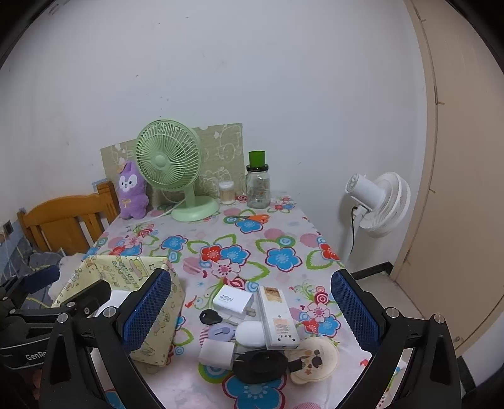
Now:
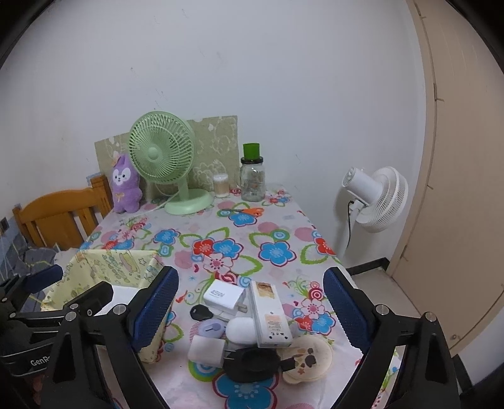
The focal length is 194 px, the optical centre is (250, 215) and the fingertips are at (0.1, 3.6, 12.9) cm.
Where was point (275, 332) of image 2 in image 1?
[283, 334]
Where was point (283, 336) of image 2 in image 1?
[290, 338]
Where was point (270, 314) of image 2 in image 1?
[278, 318]
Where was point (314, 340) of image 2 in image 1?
[320, 342]
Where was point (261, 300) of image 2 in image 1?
[269, 304]
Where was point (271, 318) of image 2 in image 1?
[278, 321]
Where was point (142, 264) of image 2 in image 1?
[152, 270]
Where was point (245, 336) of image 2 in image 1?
[254, 338]
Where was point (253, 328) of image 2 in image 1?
[262, 331]
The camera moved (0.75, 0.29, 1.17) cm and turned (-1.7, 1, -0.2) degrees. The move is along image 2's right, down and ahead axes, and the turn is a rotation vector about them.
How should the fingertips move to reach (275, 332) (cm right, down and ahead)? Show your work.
Same point in image 1: (283, 334)
Lens distortion: too large to triangulate
Depth ≈ 21.8 cm
Right of the camera ≈ 3.2 cm
Down from the camera ≈ 15.2 cm
From the fingertips = (right, down, depth) - fingertips = (3.2, 15.2, 21.8) - (0.1, 3.6, 12.9) = (3.1, 11.6, 8.9) cm
Between the fingers? no
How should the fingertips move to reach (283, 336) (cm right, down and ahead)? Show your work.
Same point in image 1: (290, 338)
Lens distortion: too large to triangulate
Depth ≈ 21.4 cm
Right of the camera ≈ 4.2 cm
Down from the camera ≈ 15.7 cm
From the fingertips = (right, down, depth) - fingertips = (4.2, 15.7, 21.4) - (0.1, 3.6, 12.9) = (4.1, 12.1, 8.5) cm
Between the fingers? no
